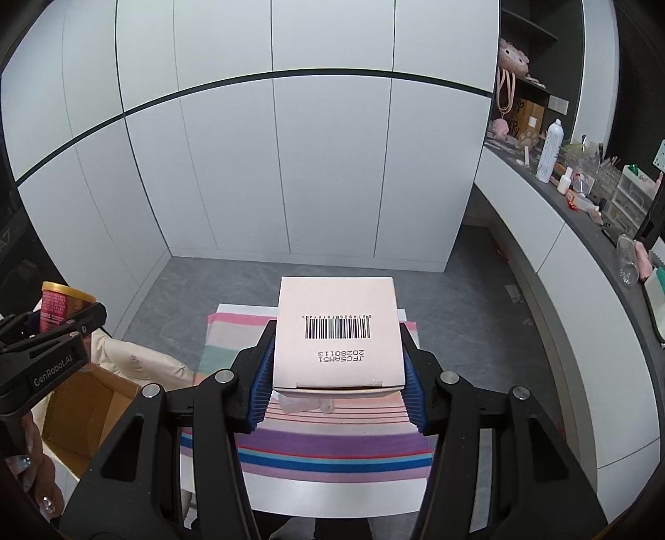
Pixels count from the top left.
closer one (the striped cloth seen at <368, 439>, the white box seen at <338, 342>) - the white box
true width of the white box seen at <338, 342> - 4.8 centimetres
camera depth of the cardboard box seen at <525, 109> - 93.6 centimetres
